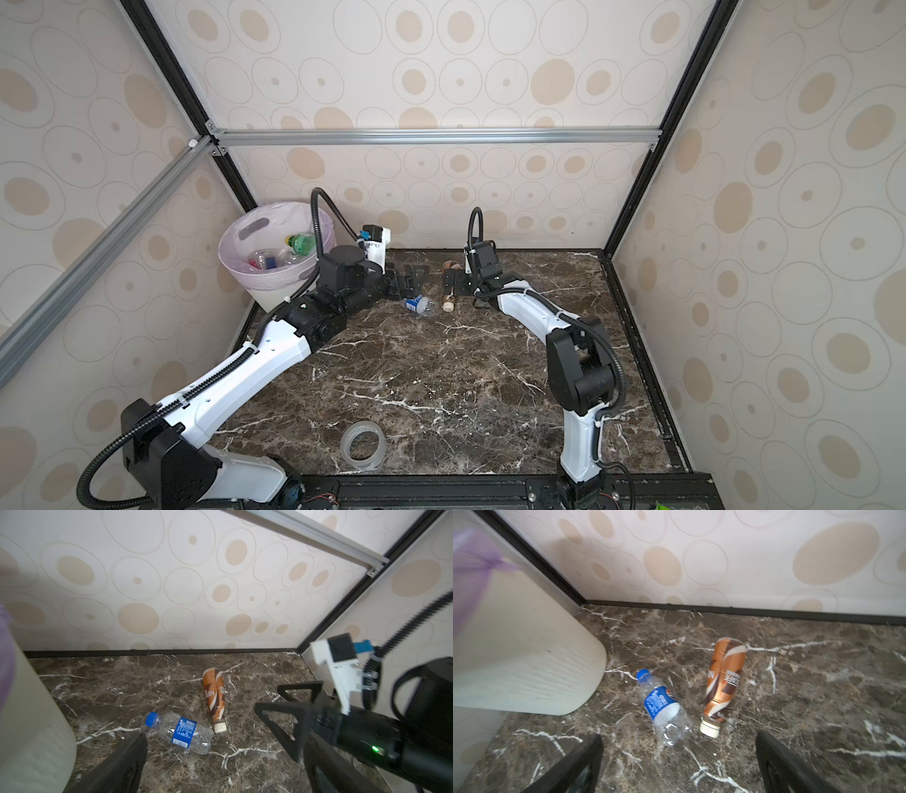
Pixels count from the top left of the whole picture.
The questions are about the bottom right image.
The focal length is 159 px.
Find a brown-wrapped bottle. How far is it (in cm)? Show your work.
Position in the image: (722, 681)
Edge pixels: (706, 683), (734, 691)
Apparent span = sqrt((734 - 706)^2 + (691 - 683)^2) = 29 px
True span ≈ 4.9 cm
Depth = focal length * true span / apparent span = 159 * 4.9 / 29 = 26.9 cm
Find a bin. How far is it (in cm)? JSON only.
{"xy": [526, 669], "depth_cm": 27.1}
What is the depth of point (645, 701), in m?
0.301
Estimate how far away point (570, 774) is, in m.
0.070
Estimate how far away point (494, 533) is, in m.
0.445
